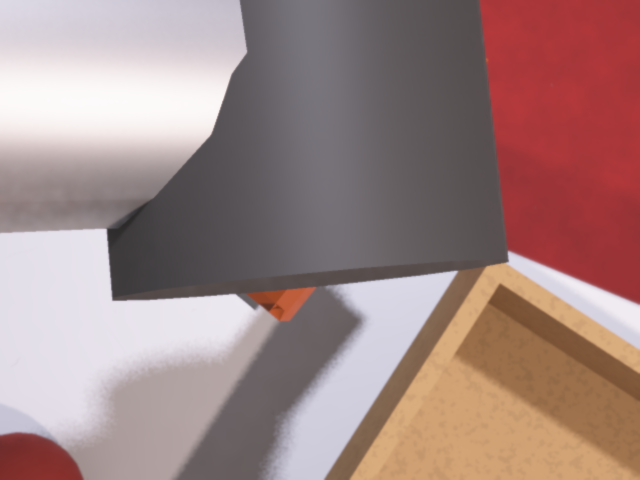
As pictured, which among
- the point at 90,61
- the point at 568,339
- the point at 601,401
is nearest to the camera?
the point at 90,61

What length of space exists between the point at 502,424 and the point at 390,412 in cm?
13.5

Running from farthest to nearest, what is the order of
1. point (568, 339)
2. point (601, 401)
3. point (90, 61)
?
point (601, 401) → point (568, 339) → point (90, 61)

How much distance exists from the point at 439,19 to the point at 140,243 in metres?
0.071

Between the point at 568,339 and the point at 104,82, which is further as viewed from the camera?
the point at 568,339

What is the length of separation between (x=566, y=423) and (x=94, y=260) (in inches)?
12.57

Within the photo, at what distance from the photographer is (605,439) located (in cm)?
61.4

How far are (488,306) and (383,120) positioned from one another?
46.0cm

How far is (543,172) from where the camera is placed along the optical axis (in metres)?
1.437

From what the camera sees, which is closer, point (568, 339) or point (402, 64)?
point (402, 64)

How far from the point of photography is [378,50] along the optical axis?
0.582 ft

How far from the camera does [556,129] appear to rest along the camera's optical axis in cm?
144.2

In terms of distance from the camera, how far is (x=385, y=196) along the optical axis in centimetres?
17.5

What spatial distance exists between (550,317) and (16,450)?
31.0 centimetres

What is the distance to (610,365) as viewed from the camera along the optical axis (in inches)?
21.32

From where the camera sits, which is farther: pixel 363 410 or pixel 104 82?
pixel 363 410

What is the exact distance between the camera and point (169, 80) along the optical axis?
0.168 meters

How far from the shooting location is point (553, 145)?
1.440 m

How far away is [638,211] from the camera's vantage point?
143.2 cm

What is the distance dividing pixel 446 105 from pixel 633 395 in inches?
18.56

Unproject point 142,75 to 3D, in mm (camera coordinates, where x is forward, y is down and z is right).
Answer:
(165, -28, -30)

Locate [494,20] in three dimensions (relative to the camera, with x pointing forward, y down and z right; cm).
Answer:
(145.5, -32.9, 26.2)

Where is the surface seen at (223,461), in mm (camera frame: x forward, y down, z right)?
(616, 141, -61)
